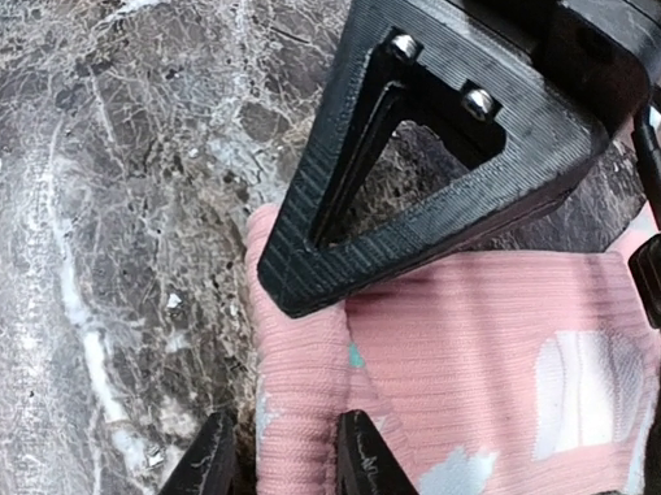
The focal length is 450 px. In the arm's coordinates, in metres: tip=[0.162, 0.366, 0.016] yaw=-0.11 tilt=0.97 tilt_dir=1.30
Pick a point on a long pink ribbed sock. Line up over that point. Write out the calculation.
Long pink ribbed sock: at (500, 369)
Where the gripper would land: (286, 433)
Error right in the picture ≈ 0.061 m
Error up in the picture ≈ 0.014 m
Picture right, in the arm's axes = (cos(yaw), sin(yaw)) = (cos(-0.11), sin(-0.11)) = (0.994, -0.110)
Picture up, in the arm's axes = (-sin(yaw), cos(yaw)) = (0.110, 0.994)
Move = error right · picture right + error up · picture up = 0.061 · (0.994, -0.110) + 0.014 · (0.110, 0.994) = (0.062, 0.007) m
Goal = tip + move = (0.162, 0.366) + (0.062, 0.007) = (0.224, 0.373) m
Length of the move = √(0.062² + 0.007²) = 0.062 m
Lined up before the move (within 0.02 m)? 0.062 ≥ 0.02, so no
